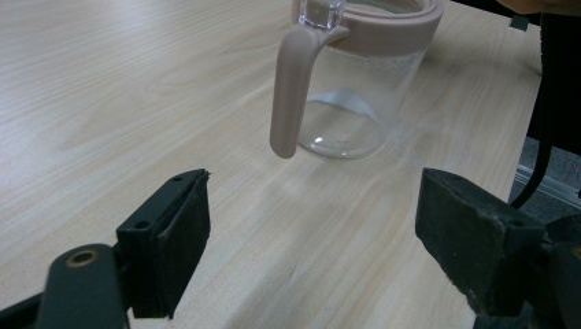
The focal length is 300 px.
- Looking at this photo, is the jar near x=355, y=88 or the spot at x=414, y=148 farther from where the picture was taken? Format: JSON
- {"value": "spot at x=414, y=148"}
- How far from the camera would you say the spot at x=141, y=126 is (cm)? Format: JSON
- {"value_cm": 20.8}
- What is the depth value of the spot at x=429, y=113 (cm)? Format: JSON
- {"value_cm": 24.8}
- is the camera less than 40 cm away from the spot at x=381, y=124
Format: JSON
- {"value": true}
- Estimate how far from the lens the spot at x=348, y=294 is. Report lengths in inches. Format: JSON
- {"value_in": 5.7}
